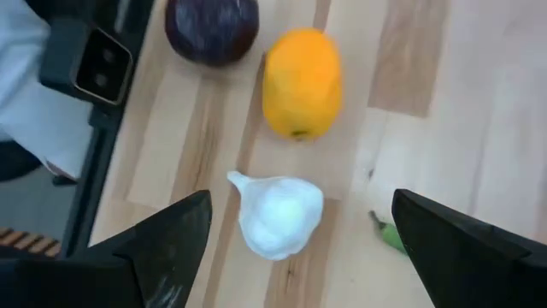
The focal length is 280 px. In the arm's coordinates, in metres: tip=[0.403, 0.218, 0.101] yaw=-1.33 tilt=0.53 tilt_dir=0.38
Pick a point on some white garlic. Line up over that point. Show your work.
White garlic: at (282, 199)
Going straight down, the gripper lands at: (304, 202)
Error right in the picture ≈ -0.012 m
Error up in the picture ≈ 0.002 m
Picture right, in the arm's axes = (cos(yaw), sin(yaw)) = (cos(-1.33), sin(-1.33)) = (0.238, -0.971)
Picture up, in the arm's axes = (-sin(yaw), cos(yaw)) = (0.971, 0.238)
Move = error right × picture right + error up × picture up = -0.012 × (0.238, -0.971) + 0.002 × (0.971, 0.238) = (-0.001, 0.012) m
New position = tip + move = (0.403, 0.218) + (-0.001, 0.012) = (0.402, 0.230) m
Length of the move = √((-0.001)² + 0.012²) = 0.012 m
Already lined up (within 0.02 m)? 0.012 < 0.02, so yes
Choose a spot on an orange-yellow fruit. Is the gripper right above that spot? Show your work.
Orange-yellow fruit: at (302, 75)
Going straight down, the gripper lands at: (304, 202)
Error right in the picture ≈ 0.000 m
Error up in the picture ≈ 0.073 m
Picture right, in the arm's axes = (cos(yaw), sin(yaw)) = (cos(-1.33), sin(-1.33)) = (0.238, -0.971)
Picture up, in the arm's axes = (-sin(yaw), cos(yaw)) = (0.971, 0.238)
Move = error right × picture right + error up × picture up = 0.000 × (0.238, -0.971) + 0.073 × (0.971, 0.238) = (0.071, 0.017) m
New position = tip + move = (0.403, 0.218) + (0.071, 0.017) = (0.474, 0.235) m
Length of the move = √(0.071² + 0.017²) = 0.073 m
Lined up (within 0.02 m)? 0.073 ≥ 0.02, so no
